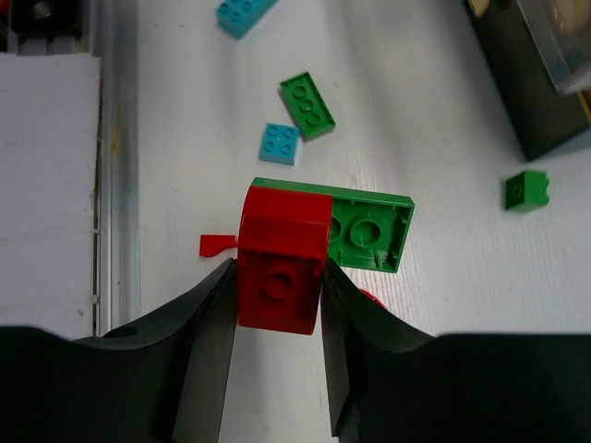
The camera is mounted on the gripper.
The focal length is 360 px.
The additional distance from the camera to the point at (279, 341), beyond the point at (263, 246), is 19.6 centimetres.
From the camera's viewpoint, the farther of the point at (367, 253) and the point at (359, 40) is the point at (359, 40).
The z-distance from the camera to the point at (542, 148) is 32.5 centimetres.
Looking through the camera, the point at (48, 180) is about 34.9 centimetres away.
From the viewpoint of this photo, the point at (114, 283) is 33.7 centimetres away.
